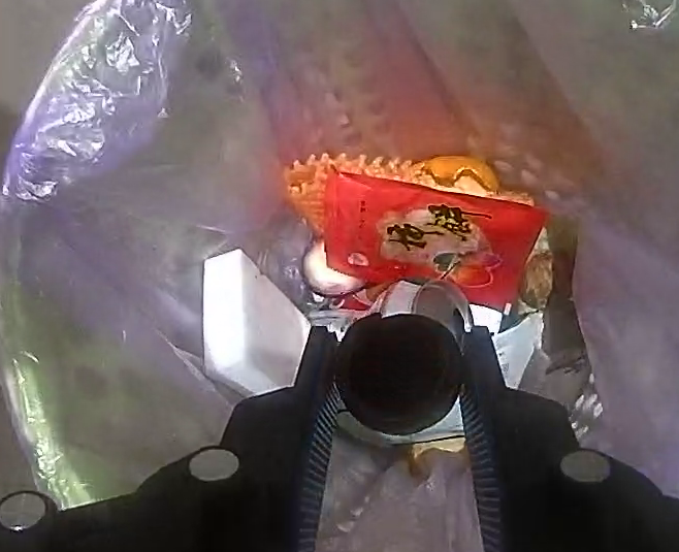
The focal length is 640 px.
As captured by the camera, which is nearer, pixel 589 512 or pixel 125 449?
pixel 589 512

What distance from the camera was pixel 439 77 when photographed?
0.288 meters

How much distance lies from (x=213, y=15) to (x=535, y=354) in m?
0.241

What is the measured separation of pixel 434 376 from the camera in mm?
120

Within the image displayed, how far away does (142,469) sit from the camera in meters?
0.201

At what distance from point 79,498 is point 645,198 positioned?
23.4 cm

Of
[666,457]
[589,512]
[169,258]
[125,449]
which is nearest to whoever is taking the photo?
[589,512]

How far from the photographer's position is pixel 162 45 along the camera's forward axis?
214mm

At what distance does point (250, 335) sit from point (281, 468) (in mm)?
213

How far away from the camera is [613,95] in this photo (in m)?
0.211

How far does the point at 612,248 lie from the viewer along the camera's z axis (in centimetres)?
27.6

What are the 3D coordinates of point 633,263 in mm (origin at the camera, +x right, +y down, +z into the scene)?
(125, -3, 253)

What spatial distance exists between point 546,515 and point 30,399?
16.6cm

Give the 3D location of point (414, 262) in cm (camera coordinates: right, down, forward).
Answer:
(4.4, -0.8, 37.2)

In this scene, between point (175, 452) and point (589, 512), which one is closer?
point (589, 512)

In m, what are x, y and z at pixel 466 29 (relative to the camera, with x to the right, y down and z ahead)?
(0.052, -0.101, 0.244)

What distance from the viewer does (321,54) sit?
0.892 ft

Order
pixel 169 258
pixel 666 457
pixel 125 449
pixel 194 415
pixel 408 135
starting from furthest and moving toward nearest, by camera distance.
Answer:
pixel 408 135 → pixel 169 258 → pixel 194 415 → pixel 125 449 → pixel 666 457

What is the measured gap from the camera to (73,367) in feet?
0.665

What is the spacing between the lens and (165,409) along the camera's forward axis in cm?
22.9

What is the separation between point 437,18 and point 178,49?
10.7 centimetres

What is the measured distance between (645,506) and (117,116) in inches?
7.98

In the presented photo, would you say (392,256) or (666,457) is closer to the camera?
(666,457)
